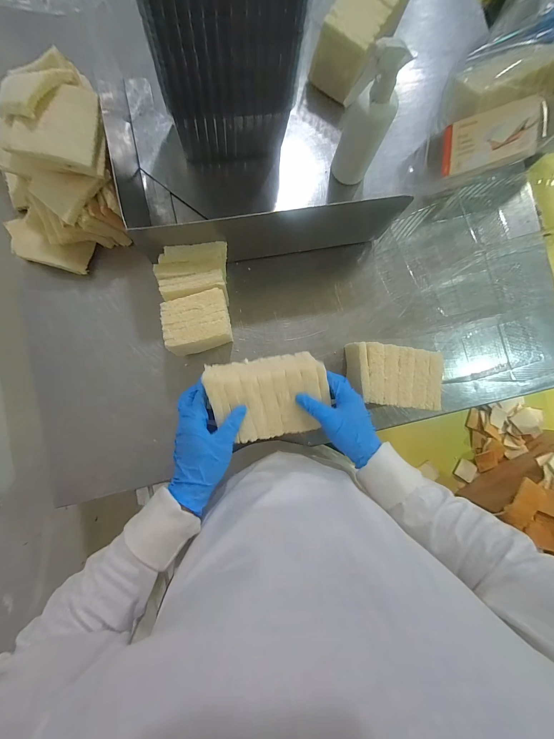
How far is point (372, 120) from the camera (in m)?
0.434
